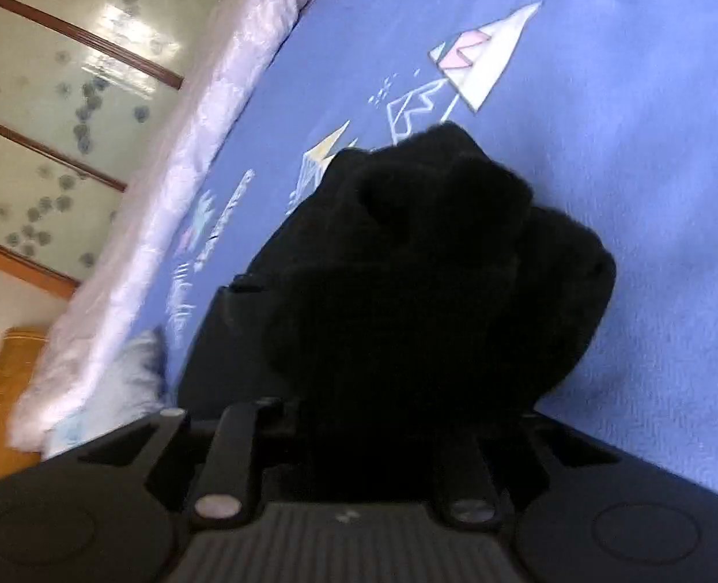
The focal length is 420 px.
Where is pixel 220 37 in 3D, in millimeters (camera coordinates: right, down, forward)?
(-362, -672, 955)

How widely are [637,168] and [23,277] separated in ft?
8.786

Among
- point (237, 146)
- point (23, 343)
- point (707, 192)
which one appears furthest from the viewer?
point (23, 343)

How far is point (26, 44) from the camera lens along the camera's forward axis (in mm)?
1452

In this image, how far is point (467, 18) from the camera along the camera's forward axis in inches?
12.44

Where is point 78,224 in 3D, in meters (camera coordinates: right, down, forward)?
(-1.570, -0.368, 2.026)

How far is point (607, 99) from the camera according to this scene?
188 millimetres

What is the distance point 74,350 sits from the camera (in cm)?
123.9

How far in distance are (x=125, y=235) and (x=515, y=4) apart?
1.284m

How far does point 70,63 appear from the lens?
1622 mm

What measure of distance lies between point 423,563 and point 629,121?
21.7 cm

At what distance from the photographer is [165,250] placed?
0.959m

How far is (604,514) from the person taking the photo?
51mm

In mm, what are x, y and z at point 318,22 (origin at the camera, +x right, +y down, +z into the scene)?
(-70, -494, 679)

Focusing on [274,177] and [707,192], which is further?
[274,177]

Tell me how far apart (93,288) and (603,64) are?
1713 mm

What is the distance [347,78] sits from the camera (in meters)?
0.469

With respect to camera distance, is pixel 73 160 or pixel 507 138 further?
pixel 73 160

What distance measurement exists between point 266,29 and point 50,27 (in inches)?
68.57

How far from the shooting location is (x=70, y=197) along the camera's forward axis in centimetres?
194.4

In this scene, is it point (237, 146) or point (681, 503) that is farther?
point (237, 146)

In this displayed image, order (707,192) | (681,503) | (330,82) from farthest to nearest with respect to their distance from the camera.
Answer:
1. (330,82)
2. (707,192)
3. (681,503)

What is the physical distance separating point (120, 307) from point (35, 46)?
68.68 inches
